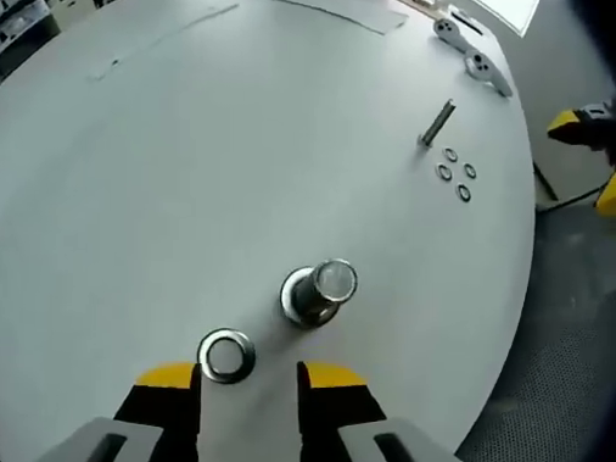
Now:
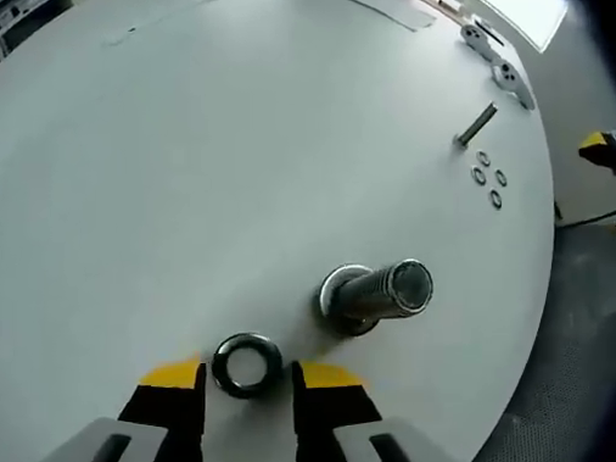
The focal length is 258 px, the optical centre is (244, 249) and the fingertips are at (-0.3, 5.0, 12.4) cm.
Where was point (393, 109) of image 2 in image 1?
[360, 117]
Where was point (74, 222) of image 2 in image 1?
[78, 243]
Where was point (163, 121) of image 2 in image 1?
[151, 148]
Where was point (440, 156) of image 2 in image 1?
[407, 157]
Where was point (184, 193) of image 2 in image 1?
[172, 213]
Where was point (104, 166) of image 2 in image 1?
[101, 192]
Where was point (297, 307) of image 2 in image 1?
[267, 304]
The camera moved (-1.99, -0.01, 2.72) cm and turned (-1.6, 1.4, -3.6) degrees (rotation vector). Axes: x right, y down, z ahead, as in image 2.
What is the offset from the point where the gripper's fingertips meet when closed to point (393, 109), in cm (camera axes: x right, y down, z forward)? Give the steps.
In image 1: (360, 117)
Lens distortion: too large to triangulate
Depth by eye ≈ 17.1 cm
Right of the camera ≈ 12.8 cm
Down from the camera ≈ -12.1 cm
Offset = (right, down, depth) - fingertips = (12.8, -12.1, 17.1) - (-0.3, 5.0, 12.4) = (13.1, -17.1, 4.7) cm
Between the fingers? no
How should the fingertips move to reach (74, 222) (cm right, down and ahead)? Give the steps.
In image 1: (78, 243)
Lens distortion: too large to triangulate
Depth by eye ≈ 15.2 cm
Right of the camera ≈ -11.9 cm
Down from the camera ≈ -1.9 cm
Offset = (right, down, depth) - fingertips = (-11.9, -1.9, 15.2) - (-0.3, 5.0, 12.4) = (-11.6, -6.9, 2.8) cm
Between the fingers? no
